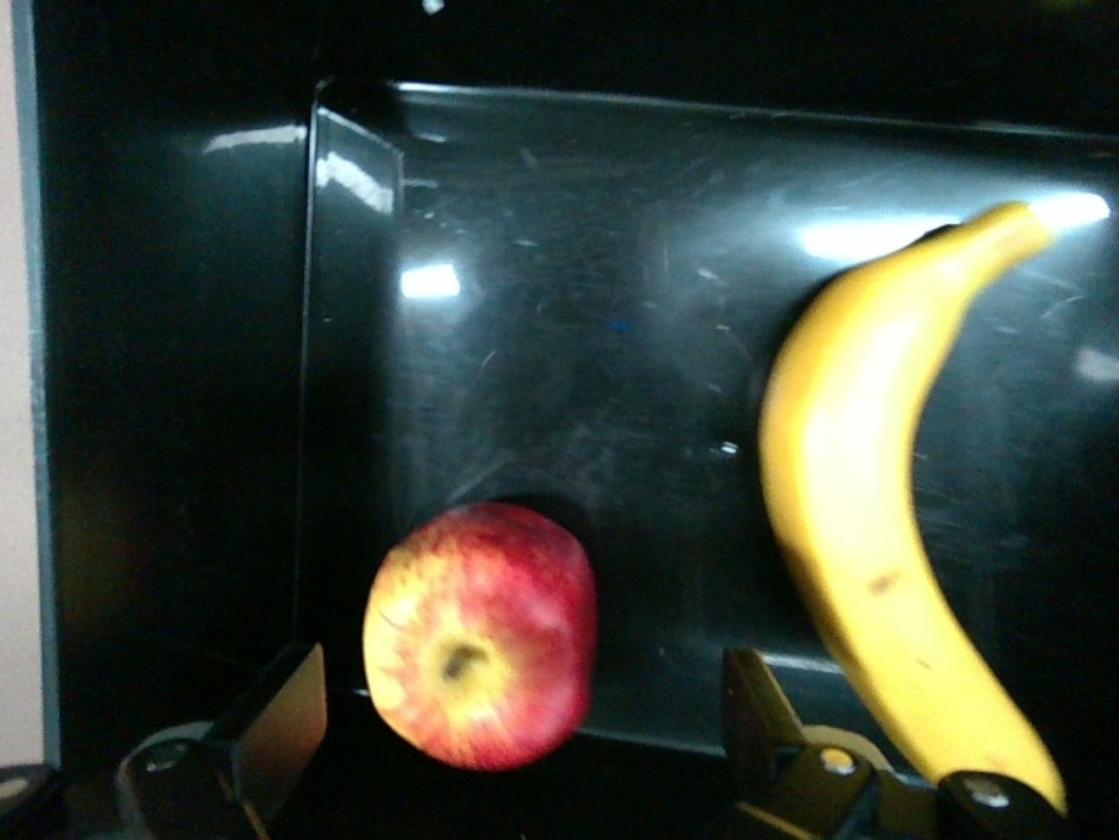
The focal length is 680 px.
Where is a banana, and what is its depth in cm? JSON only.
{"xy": [866, 527], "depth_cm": 18.5}
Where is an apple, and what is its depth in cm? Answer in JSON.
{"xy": [483, 636], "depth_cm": 17.5}
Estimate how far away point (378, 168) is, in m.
0.22
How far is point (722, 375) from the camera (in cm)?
22.1
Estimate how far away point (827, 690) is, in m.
0.23
